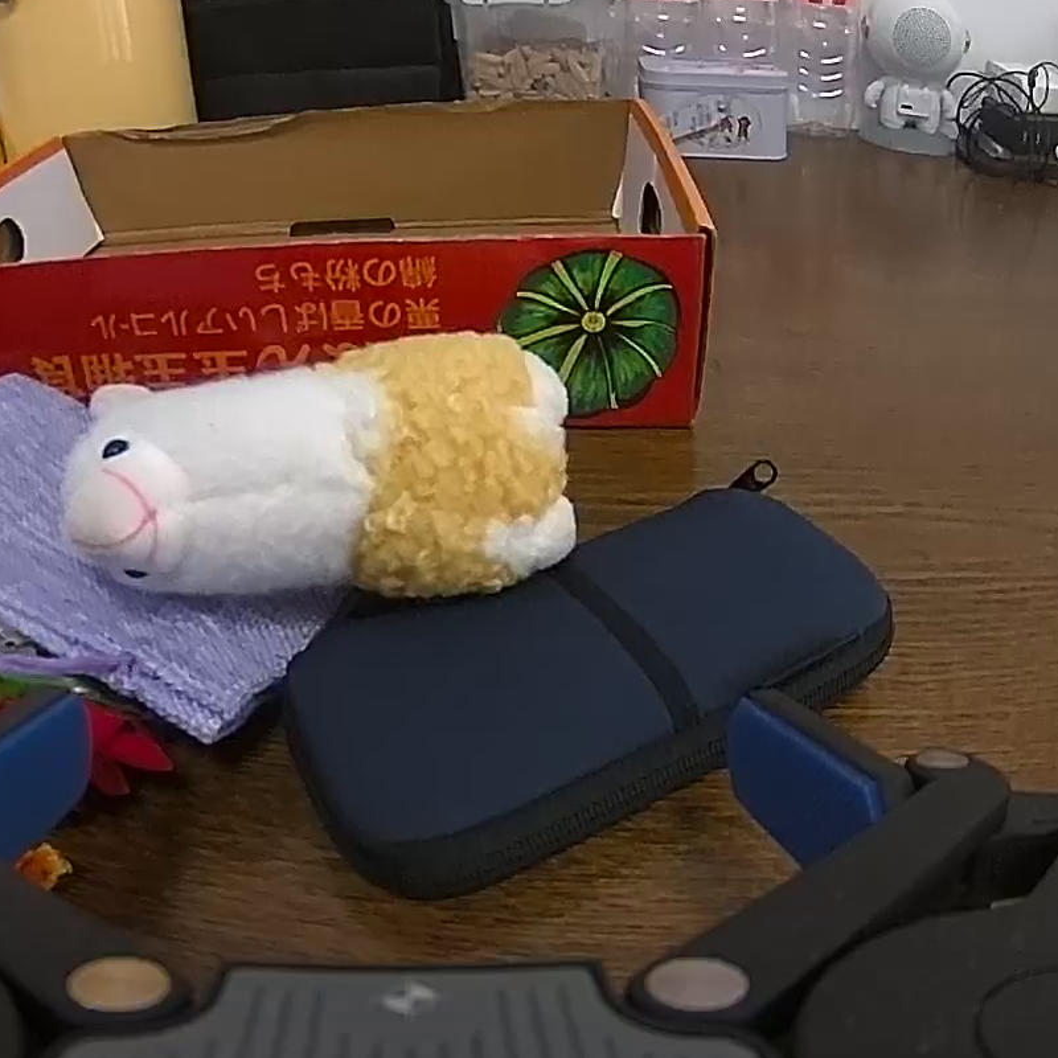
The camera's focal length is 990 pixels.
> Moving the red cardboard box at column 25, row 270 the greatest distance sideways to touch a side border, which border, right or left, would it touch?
right
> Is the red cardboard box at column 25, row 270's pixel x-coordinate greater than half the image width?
no
